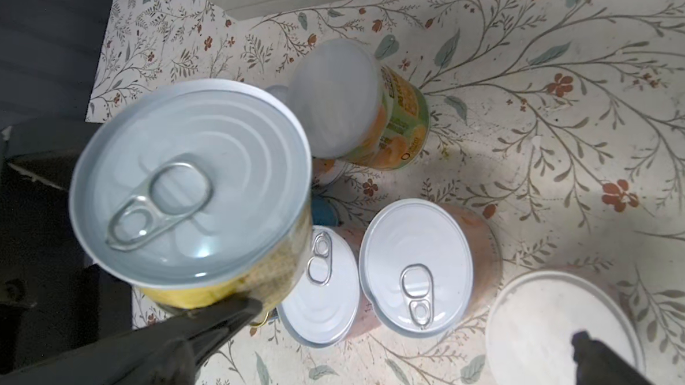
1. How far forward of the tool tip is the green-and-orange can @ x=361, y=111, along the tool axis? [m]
It's 0.160 m.
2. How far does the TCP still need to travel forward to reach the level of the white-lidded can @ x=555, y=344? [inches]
2.2 in from the fingertips.
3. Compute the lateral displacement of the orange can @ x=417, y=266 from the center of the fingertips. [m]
Best guess: 0.020 m to the right.
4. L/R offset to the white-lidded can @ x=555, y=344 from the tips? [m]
Probably 0.077 m to the right.
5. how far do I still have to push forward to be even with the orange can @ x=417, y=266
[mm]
Approx. 111 mm.
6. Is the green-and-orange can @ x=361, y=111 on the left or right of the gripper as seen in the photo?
Looks like left.
